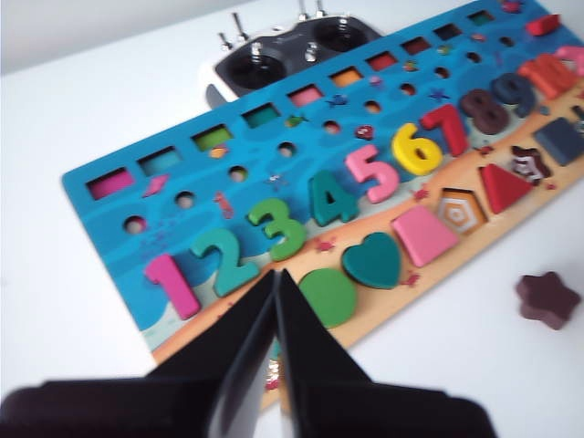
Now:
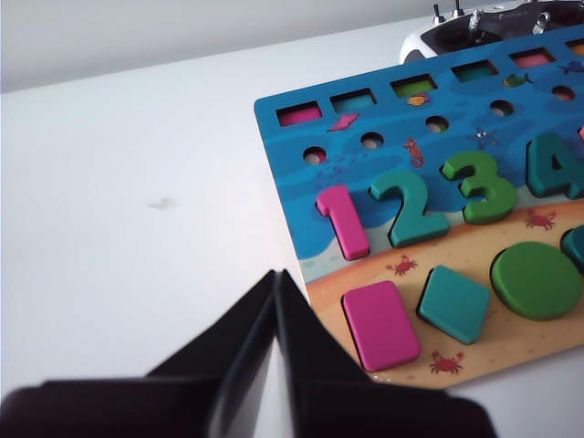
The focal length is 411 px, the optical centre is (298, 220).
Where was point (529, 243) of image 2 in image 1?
[317, 269]
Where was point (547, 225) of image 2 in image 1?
[331, 249]
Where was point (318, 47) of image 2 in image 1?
[117, 59]
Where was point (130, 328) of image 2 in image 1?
out of view
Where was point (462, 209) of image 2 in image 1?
[268, 250]
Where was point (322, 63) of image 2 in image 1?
[126, 79]
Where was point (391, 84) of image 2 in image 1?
[193, 138]
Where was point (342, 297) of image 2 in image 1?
hidden
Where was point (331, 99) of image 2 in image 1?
[139, 161]
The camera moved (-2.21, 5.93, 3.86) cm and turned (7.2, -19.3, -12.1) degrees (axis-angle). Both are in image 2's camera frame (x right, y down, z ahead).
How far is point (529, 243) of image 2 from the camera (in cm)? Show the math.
Match in image 1: (317, 269)
Lens distortion: small
Without the rotation = (317, 269) rotated by (-7.2, 19.3, 12.1) degrees = (447, 347)
Parallax in y = 347 − 243 = 104 px
Pixels from centre = 347 − 220 = 127 px
Depth = (focal length × move down − pixels from centre × move ahead) / parallax = (411 × 5.93 − 127 × 3.86) / 104 = (2437.23 − 490.22) / 104 = 1947.01 / 104 = 18.7 cm
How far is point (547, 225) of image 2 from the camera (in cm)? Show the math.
Match in image 1: (331, 249)
Lens distortion: small
Without the rotation = (331, 249) rotated by (-7.2, 19.3, 12.1) degrees = (467, 329)
Parallax in y = 329 − 225 = 104 px
Pixels from centre = 329 − 220 = 109 px
Depth = (focal length × move down − pixels from centre × move ahead) / parallax = (411 × 5.93 − 109 × 3.86) / 104 = (2437.23 − 420.74) / 104 = 2016.49 / 104 = 19.4 cm
